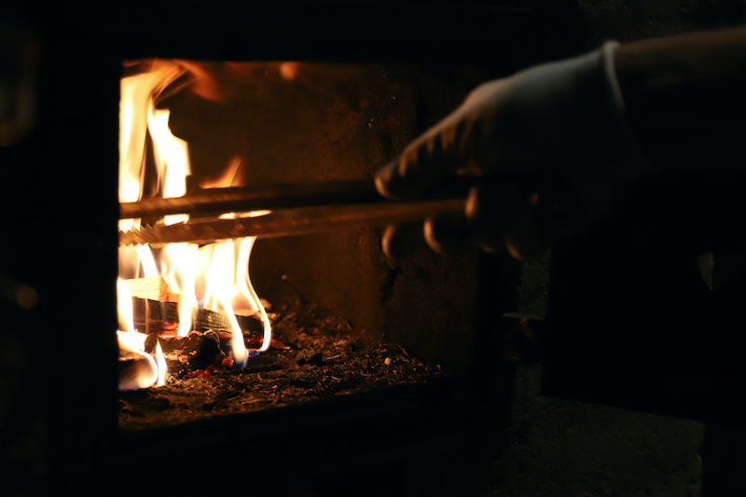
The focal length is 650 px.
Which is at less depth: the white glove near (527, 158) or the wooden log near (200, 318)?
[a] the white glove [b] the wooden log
[a] the white glove
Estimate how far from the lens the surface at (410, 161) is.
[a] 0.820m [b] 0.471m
[b] 0.471m
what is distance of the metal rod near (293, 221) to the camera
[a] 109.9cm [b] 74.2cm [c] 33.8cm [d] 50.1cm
[d] 50.1cm
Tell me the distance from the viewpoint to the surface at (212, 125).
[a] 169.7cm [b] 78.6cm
[b] 78.6cm
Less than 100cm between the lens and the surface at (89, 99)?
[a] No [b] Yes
[b] Yes
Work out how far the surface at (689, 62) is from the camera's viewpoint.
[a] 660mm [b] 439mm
[b] 439mm
